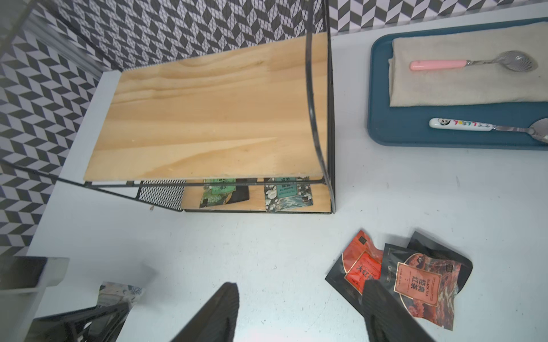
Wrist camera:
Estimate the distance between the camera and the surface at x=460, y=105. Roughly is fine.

31 cm.

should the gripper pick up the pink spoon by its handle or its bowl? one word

Handle

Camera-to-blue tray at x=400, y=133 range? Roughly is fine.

32 cm.

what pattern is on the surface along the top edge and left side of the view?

It has a repeating geometric pattern of black, white and grey blocks.

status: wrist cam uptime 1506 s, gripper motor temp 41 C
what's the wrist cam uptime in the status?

1506 s

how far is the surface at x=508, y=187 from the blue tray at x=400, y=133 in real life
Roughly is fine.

16 cm.

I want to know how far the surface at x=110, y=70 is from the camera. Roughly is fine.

60 cm.

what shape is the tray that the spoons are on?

It's a rectangle with rounded corners.

